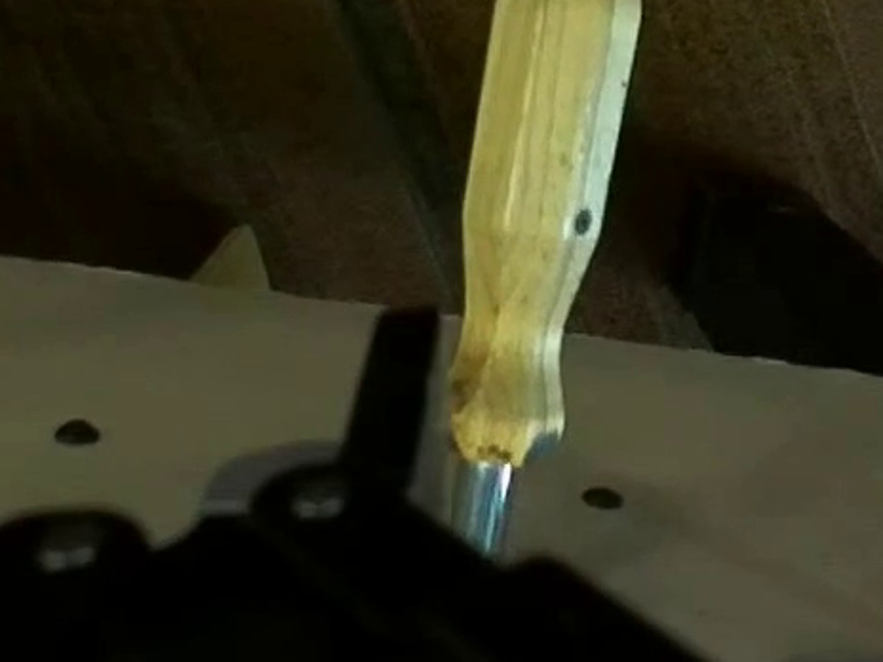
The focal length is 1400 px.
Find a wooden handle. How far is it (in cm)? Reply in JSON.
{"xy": [564, 10], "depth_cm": 32.4}
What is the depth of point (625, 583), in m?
0.417
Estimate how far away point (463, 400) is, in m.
0.353
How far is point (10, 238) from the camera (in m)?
1.191
